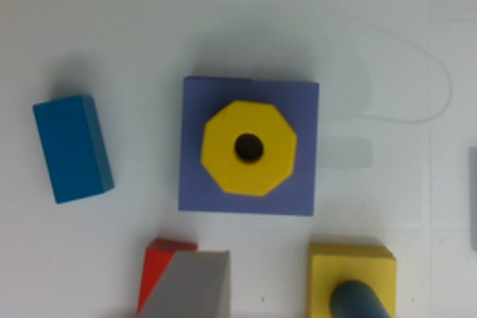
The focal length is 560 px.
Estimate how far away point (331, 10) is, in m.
0.359
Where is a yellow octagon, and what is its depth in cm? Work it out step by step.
Position in the image: (250, 144)
Endpoints: (243, 194), (254, 103)
Size in pixels = √((254 − 243)² + (194 − 103)²) = 92 px
Physical size ≈ 5.0 cm
Distance from the camera = focal length × physical size ÷ size in pixels = 560 × 5.0 ÷ 92 = 30.4 cm
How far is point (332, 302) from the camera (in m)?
0.323
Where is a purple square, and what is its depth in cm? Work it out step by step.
Position in the image: (206, 96)
Endpoints: (246, 213), (251, 80)
Size in pixels = √((251 − 246)² + (213 − 80)²) = 133 px
Physical size ≈ 7.8 cm
Distance from the camera = focal length × physical size ÷ size in pixels = 560 × 7.8 ÷ 133 = 32.8 cm
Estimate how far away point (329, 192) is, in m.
0.360
